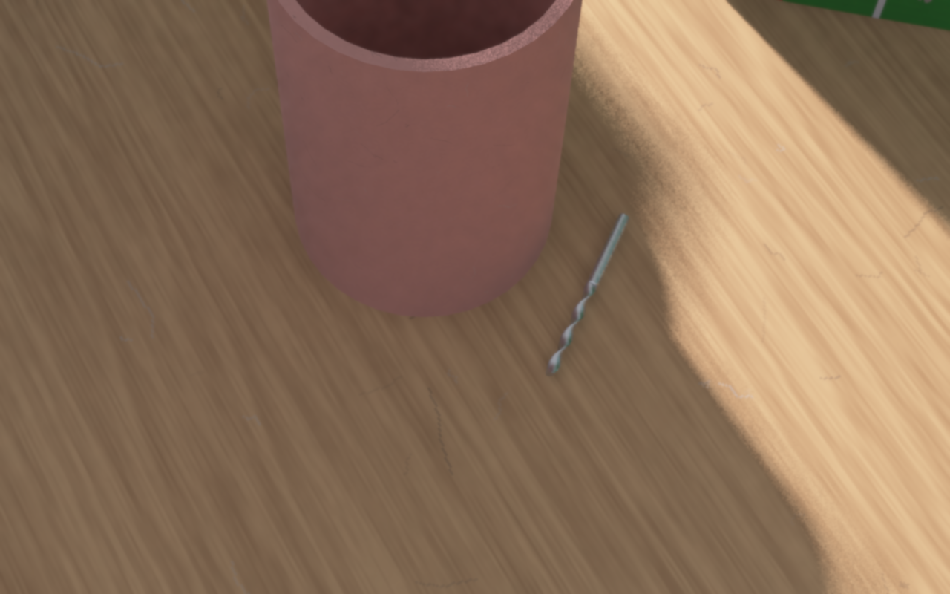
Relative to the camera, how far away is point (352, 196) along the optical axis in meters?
0.363

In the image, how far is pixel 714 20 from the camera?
45.3cm

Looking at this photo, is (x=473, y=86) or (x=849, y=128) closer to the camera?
(x=473, y=86)

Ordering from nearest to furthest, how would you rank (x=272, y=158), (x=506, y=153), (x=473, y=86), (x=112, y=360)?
(x=473, y=86) → (x=506, y=153) → (x=112, y=360) → (x=272, y=158)

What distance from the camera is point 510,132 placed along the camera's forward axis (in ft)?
1.129

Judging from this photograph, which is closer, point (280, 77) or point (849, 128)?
point (280, 77)

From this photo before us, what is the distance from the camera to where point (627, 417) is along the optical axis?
395 mm

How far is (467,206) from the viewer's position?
36.2 cm

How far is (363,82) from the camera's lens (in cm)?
32.2

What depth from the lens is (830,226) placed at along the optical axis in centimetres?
42.2

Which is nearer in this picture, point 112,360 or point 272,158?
point 112,360

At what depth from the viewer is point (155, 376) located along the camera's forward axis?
39.6 cm

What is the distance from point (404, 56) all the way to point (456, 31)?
0.018 m

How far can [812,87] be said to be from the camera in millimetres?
443

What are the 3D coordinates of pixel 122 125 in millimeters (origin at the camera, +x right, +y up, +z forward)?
(-94, 45, 431)

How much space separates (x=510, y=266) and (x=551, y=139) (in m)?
0.045

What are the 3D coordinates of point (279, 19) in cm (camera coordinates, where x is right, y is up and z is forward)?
(-4.0, 5.6, 32.9)

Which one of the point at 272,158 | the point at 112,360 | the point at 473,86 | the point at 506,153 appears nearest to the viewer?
the point at 473,86

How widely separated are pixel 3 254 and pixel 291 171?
81 mm

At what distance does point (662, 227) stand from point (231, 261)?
111 mm

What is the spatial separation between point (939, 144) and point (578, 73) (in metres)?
0.099

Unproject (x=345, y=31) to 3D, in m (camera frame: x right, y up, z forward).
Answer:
(-0.032, 0.065, 0.396)

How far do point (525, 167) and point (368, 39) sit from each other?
0.221ft
